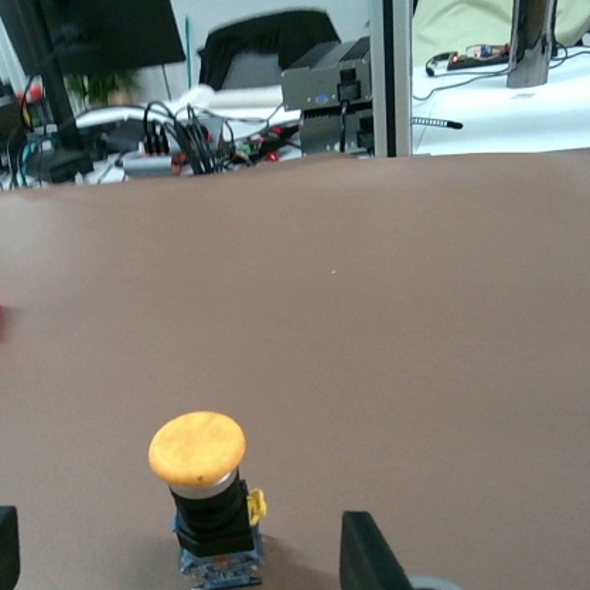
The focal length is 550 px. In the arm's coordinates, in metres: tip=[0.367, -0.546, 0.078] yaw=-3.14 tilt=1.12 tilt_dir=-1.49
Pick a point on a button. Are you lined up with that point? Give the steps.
Button: pixel (207, 478)
Spot straight below the gripper: below the image
Offset right in the image ~ 0.006 m
Offset up in the image ~ 0.035 m
Image right, in the arm's axes = (cos(yaw), sin(yaw)) = (cos(-3.14), sin(-3.14)) = (-1.000, -0.002)
Image up, in the arm's axes = (-sin(yaw), cos(yaw)) = (0.002, -1.000)
Move = offset right * image right + offset up * image up = 0.006 * (-1.000, -0.002) + 0.035 * (0.002, -1.000) = (-0.006, -0.035) m
Target = tip + move = (0.367, -0.546) + (-0.006, -0.035) = (0.361, -0.581) m
Distance to move = sqrt((-0.006)**2 + (-0.035)**2) = 0.036 m
Lined up (within 0.02 m)? 0.036 >= 0.02, so no
